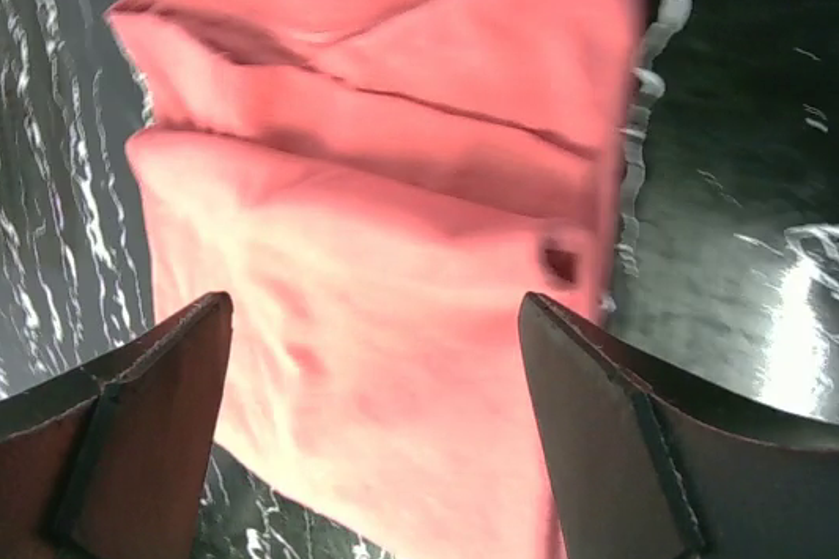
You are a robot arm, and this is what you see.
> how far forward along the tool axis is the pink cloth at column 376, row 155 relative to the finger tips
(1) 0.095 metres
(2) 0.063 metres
1
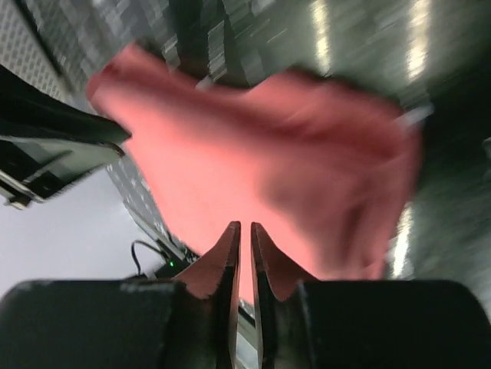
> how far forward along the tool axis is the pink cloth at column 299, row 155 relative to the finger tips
0.015 metres.
